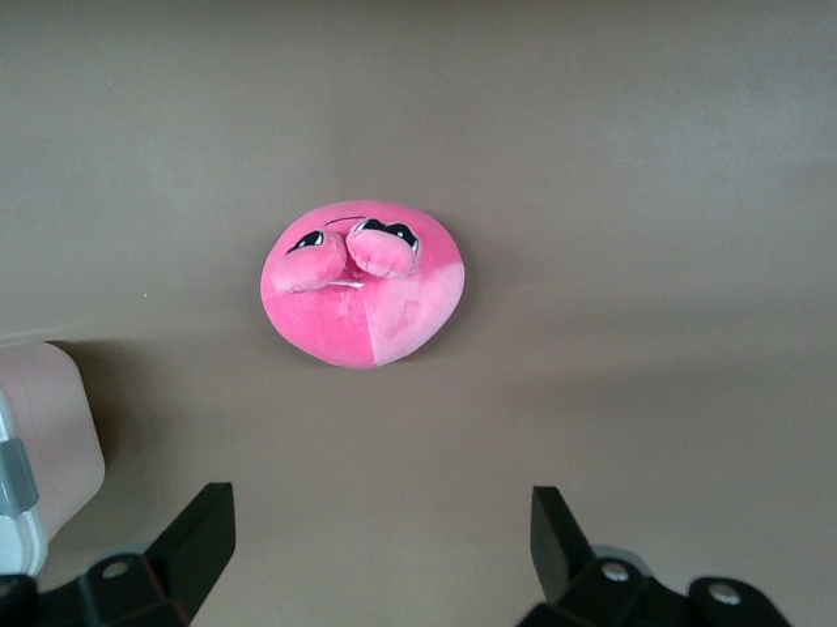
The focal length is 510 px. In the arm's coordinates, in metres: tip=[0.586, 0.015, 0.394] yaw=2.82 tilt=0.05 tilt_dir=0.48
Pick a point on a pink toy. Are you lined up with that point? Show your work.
Pink toy: at (364, 274)
Spot straight below the gripper: (416, 334)
Gap right in the picture ≈ -0.040 m
Gap up in the picture ≈ 0.056 m
Picture right, in the arm's axes = (cos(yaw), sin(yaw)) = (cos(2.82), sin(2.82)) = (-0.949, 0.316)
Picture up, in the arm's axes = (-sin(yaw), cos(yaw)) = (-0.316, -0.949)
Move = gap right × picture right + gap up × picture up = -0.040 × (-0.949, 0.316) + 0.056 × (-0.316, -0.949) = (0.020, -0.066) m
New position = tip + move = (0.586, 0.015) + (0.020, -0.066) = (0.606, -0.051) m
Length of the move = √(0.020² + (-0.066)²) = 0.069 m
Lined up (within 0.02 m)? 0.069 ≥ 0.02, so no
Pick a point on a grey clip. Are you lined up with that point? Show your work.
Grey clip: at (16, 463)
Spot straight below the gripper: (416, 334)
Gap right in the picture ≈ -0.343 m
Gap up in the picture ≈ -0.102 m
Picture right, in the arm's axes = (cos(yaw), sin(yaw)) = (cos(2.82), sin(2.82)) = (-0.949, 0.316)
Picture up, in the arm's axes = (-sin(yaw), cos(yaw)) = (-0.316, -0.949)
Move = gap right × picture right + gap up × picture up = -0.343 × (-0.949, 0.316) + (-0.102) × (-0.316, -0.949) = (0.358, -0.012) m
New position = tip + move = (0.586, 0.015) + (0.358, -0.012) = (0.944, 0.003) m
Length of the move = √(0.358² + (-0.012)²) = 0.358 m
Lined up (within 0.02 m)? 0.358 ≥ 0.02, so no
